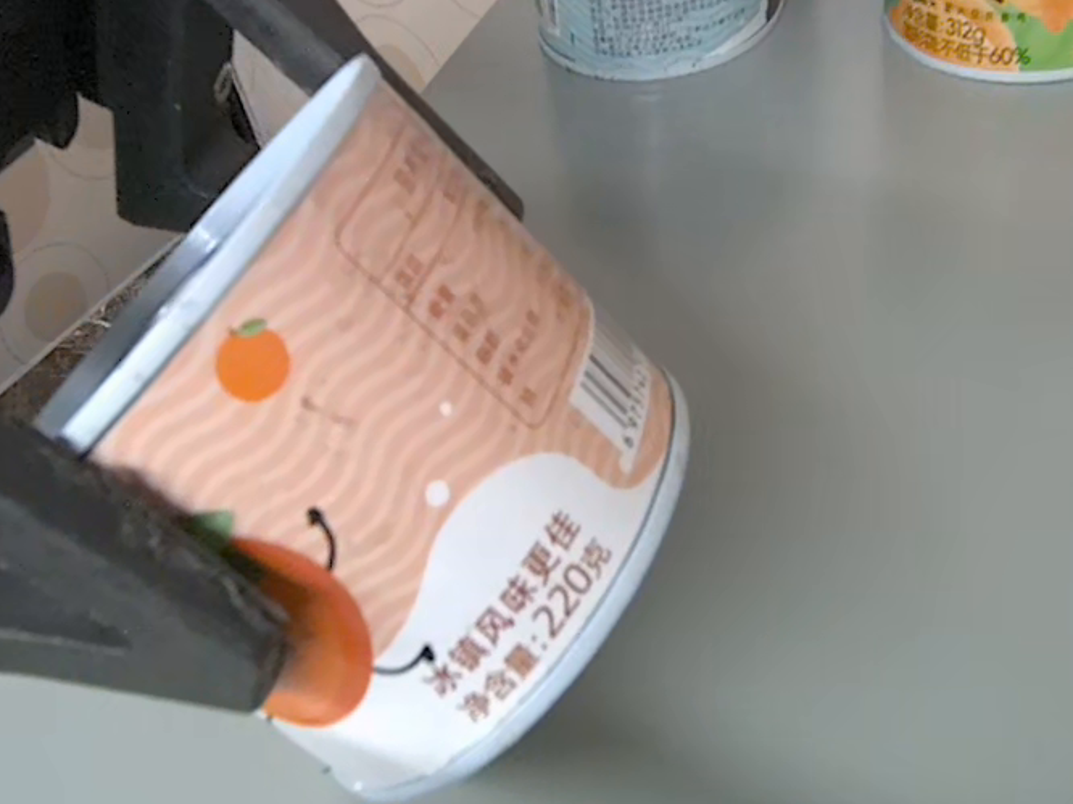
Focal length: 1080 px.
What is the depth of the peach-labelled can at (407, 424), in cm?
13.1
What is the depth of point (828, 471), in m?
0.194
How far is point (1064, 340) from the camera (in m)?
0.207
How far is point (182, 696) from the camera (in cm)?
12.3
